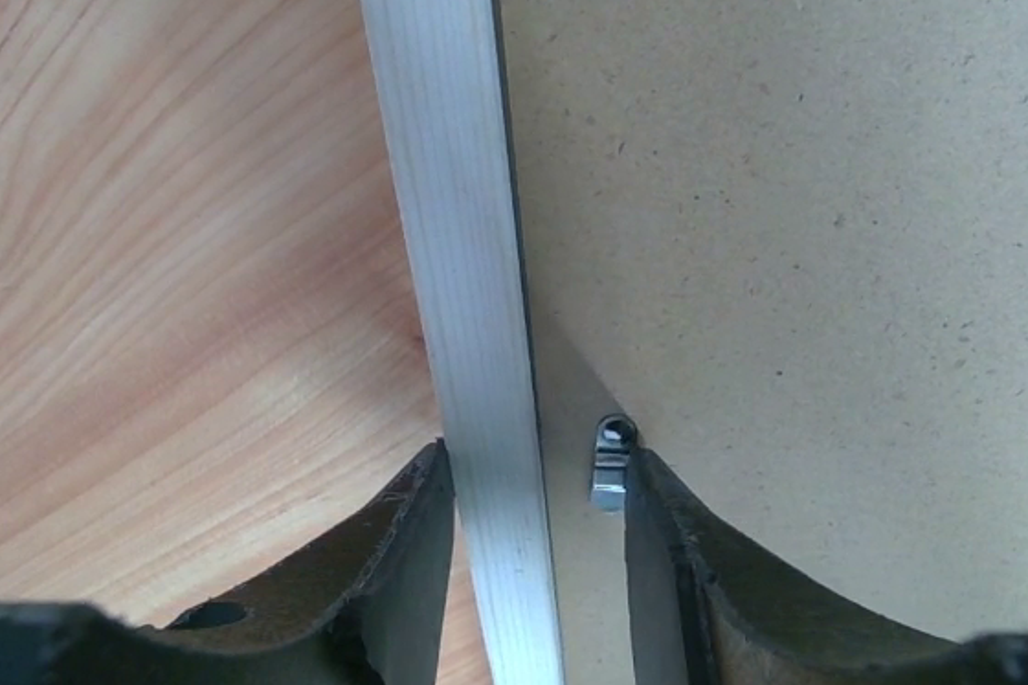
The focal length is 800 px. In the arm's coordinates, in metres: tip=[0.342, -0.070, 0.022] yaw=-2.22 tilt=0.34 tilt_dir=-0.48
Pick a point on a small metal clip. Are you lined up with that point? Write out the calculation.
Small metal clip: at (615, 426)
Spot straight below the gripper: (539, 461)
Gap right in the image: about 0.014 m
Gap up in the image: about 0.004 m
Image right, in the arm's axes = (cos(yaw), sin(yaw)) = (cos(-2.22), sin(-2.22)) = (-0.605, -0.797)
Image up, in the arm's axes = (-sin(yaw), cos(yaw)) = (0.797, -0.605)
Move = gap right * image right + gap up * image up = 0.014 * (-0.605, -0.797) + 0.004 * (0.797, -0.605) = (-0.005, -0.014) m
New position = tip + move = (0.342, -0.070) + (-0.005, -0.014) = (0.337, -0.084) m
Distance to move = sqrt((-0.005)^2 + (-0.014)^2) = 0.015 m
Lined up (within 0.02 m)? 0.015 < 0.02, so yes
